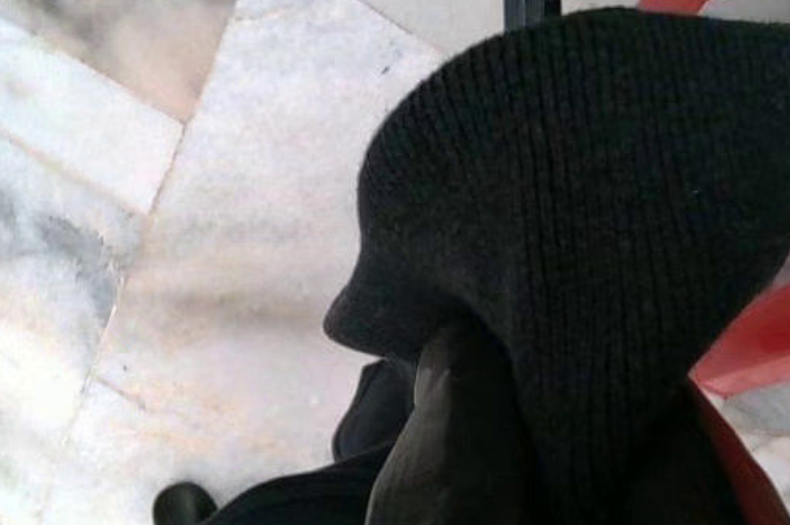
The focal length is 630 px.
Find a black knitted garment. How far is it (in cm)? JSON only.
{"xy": [599, 180], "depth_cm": 5.9}
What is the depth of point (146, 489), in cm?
65.5
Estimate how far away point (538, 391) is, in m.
0.06
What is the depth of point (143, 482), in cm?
65.6
